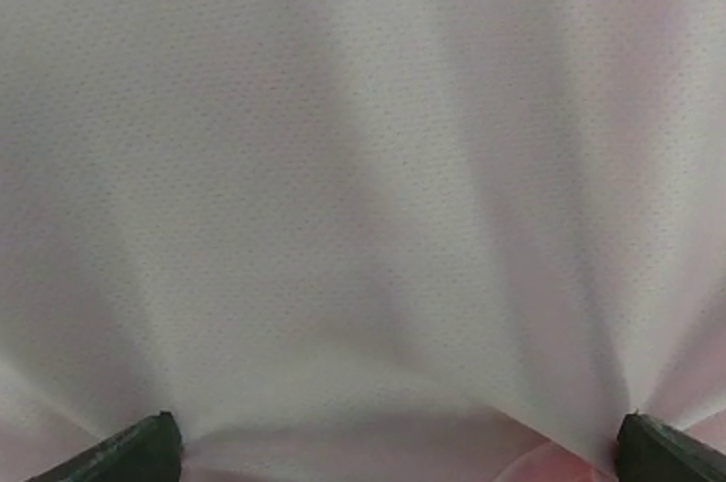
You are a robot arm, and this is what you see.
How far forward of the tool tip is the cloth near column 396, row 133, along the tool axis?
0.047m

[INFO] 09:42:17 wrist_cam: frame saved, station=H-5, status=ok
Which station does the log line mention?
The log line gives the station as H-5.

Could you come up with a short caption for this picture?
Pale, dimpled fabric falls in soft folds between two dark gripper fingertips.

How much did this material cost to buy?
The photo doesn't show a price, so I can't tell what it cost.

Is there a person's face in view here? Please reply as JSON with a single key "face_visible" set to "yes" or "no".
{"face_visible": "no"}

